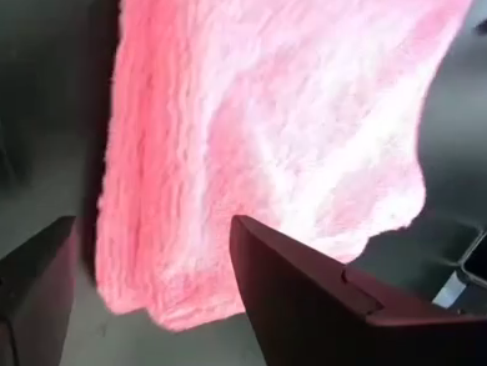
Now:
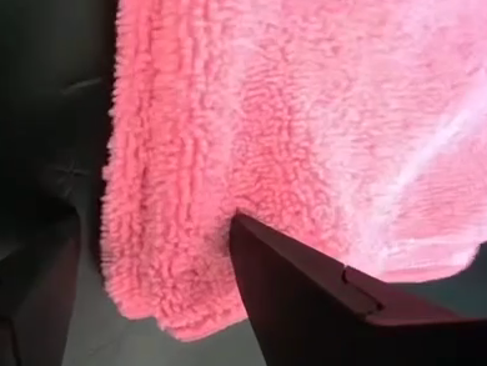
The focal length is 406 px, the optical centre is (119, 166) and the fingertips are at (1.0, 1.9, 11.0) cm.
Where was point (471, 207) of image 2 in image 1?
[365, 211]
